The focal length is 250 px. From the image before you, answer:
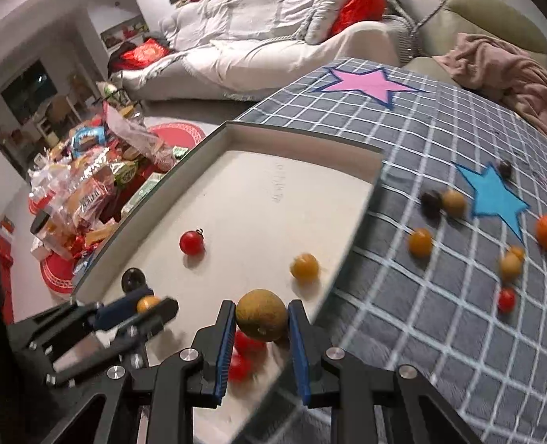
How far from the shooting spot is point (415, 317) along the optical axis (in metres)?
0.154

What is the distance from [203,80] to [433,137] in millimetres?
1488

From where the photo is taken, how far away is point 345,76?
1.459 ft

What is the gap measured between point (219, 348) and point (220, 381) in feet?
0.046

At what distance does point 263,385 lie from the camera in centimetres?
14.2

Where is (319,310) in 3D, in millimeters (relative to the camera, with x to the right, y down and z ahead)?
(35, 65, 171)

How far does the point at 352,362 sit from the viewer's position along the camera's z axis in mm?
68

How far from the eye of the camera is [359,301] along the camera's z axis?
172mm

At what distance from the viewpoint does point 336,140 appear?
0.249 m

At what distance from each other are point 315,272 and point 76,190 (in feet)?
2.160

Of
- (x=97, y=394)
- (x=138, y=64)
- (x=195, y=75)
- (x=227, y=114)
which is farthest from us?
(x=138, y=64)

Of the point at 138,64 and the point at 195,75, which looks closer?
the point at 195,75

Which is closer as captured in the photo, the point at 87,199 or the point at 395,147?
the point at 395,147

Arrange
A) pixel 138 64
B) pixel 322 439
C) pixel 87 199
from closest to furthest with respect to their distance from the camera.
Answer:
pixel 322 439 < pixel 87 199 < pixel 138 64

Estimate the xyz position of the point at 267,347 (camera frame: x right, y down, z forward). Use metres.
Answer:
(-0.003, 0.090, 0.160)

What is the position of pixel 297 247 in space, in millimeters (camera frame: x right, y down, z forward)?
(21, 22, 208)

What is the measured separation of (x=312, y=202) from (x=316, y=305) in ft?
0.341

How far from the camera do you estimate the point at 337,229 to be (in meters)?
0.212

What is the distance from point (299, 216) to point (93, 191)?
1.841ft

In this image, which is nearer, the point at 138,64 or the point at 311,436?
the point at 311,436

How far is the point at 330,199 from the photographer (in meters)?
0.235

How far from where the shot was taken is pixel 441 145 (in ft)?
0.877

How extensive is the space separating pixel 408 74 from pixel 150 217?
61.4 cm
